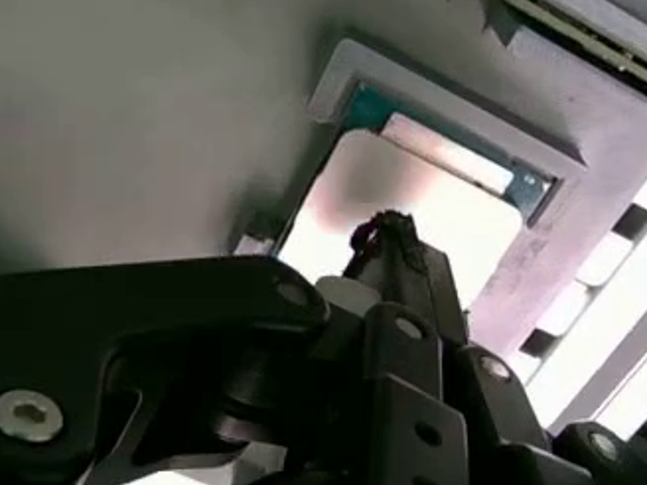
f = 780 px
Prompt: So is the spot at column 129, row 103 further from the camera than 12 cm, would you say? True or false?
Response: true

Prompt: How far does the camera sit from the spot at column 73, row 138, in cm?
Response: 17.9 cm

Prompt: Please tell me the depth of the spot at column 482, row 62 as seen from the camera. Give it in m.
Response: 0.165 m

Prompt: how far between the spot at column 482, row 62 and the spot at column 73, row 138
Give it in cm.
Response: 9.1 cm

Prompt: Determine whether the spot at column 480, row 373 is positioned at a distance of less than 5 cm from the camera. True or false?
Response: false

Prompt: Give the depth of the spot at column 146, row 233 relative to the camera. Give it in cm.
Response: 18.9 cm

